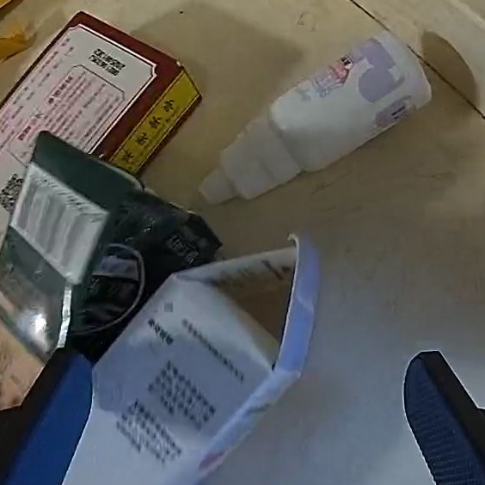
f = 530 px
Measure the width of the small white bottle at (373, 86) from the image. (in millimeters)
22 millimeters

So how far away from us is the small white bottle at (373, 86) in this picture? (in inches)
4.9 inches

